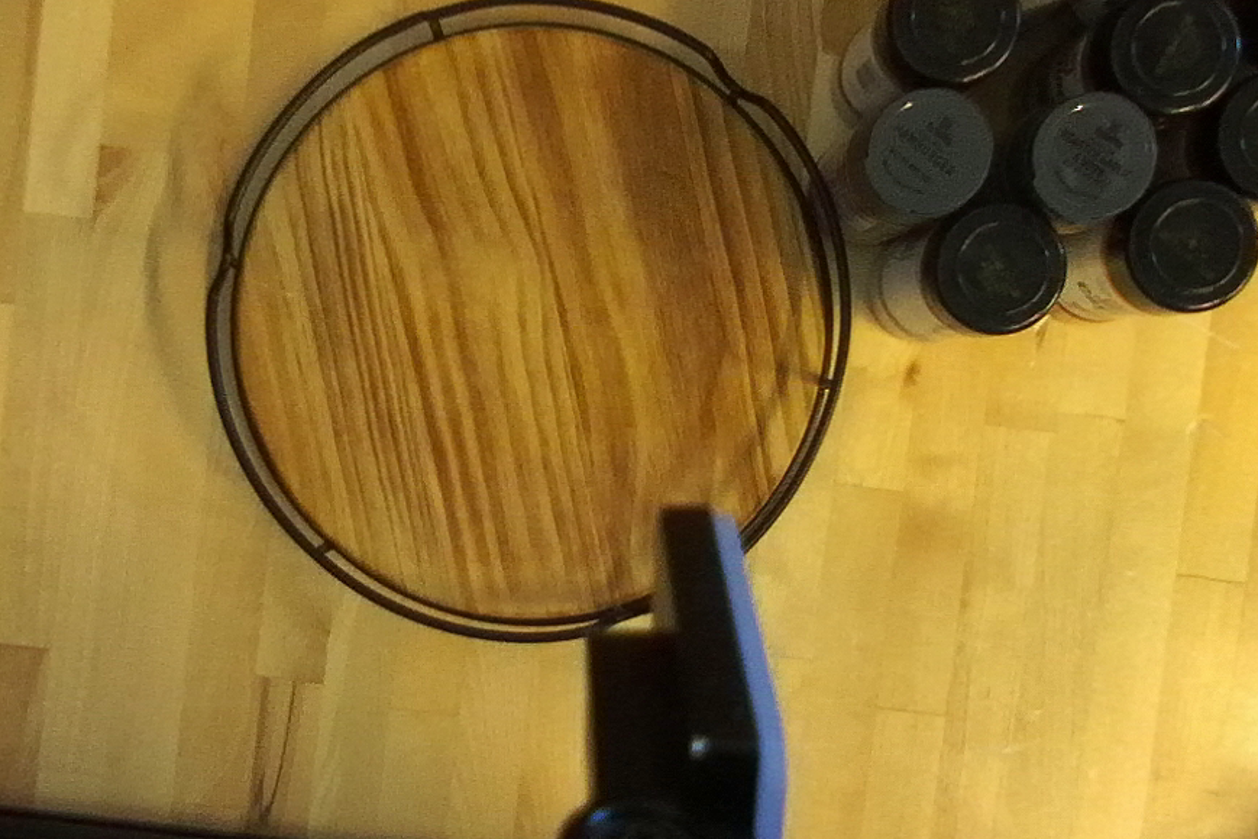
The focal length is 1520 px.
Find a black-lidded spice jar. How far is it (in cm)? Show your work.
Position in the image: (974, 270)
Opposite edges: (962, 214), (971, 334)
Apparent size = sqrt((971 - 962)^2 + (334 - 214)^2) = 120 px
Actual size ≈ 3.9 cm
Distance from the camera = focal length * actual size / apparent size = 1520 * 3.9 / 120 = 49.4 cm
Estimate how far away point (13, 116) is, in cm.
61.1
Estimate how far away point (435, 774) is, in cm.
62.1
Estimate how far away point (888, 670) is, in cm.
61.6
